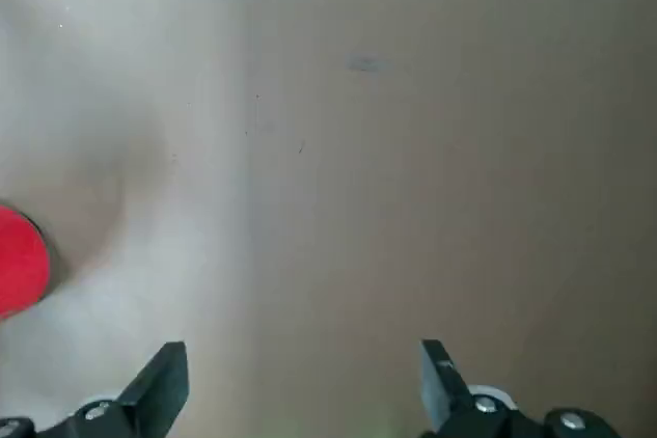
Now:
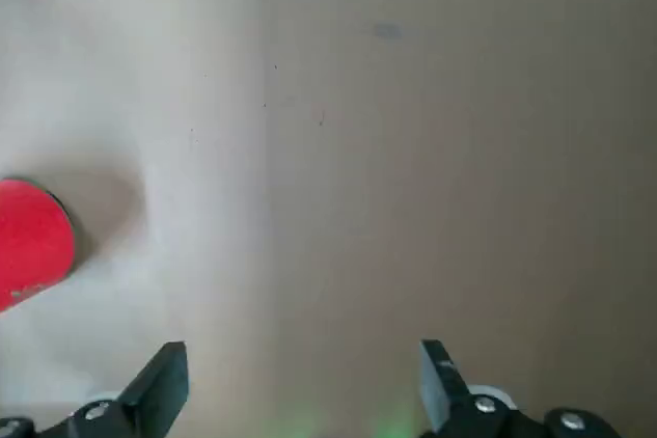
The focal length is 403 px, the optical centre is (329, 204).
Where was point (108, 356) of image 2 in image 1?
[80, 381]
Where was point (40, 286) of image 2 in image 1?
[13, 309]
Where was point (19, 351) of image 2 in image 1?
out of view
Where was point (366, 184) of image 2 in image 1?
[344, 208]
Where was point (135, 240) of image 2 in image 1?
[113, 262]
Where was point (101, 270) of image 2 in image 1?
[76, 292]
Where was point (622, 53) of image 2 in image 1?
[579, 90]
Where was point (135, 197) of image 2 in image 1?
[114, 219]
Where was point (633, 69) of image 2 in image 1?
[590, 104]
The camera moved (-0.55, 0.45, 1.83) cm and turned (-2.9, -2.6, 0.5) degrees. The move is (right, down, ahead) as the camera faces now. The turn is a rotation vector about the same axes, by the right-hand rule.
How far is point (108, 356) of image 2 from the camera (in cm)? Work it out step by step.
In image 1: (80, 381)
Lens distortion: small
Corrected for the turn = (80, 381) rotated by (2.9, 2.6, -0.5) degrees = (111, 355)
Parallax in x = 111 − 108 = 3 px, too small to triangulate
Depth by eye ≈ 68.7 cm
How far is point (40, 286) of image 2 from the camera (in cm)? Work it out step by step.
In image 1: (13, 309)
Lens distortion: small
Corrected for the turn = (13, 309) rotated by (2.9, 2.6, -0.5) degrees = (46, 287)
Parallax in x = 46 − 40 = 6 px, too small to triangulate
Depth by eye ≈ 58.8 cm
